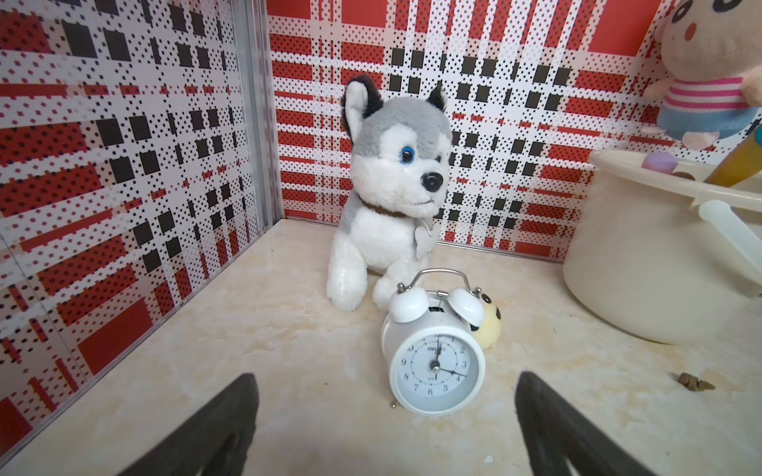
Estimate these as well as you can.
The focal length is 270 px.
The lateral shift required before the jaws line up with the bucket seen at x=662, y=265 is 29.1 centimeters to the right.
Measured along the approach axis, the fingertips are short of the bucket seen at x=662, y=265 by 17.4 centimeters.
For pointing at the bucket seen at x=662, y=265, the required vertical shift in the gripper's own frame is down.
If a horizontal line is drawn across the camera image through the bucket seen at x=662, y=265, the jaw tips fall below it.
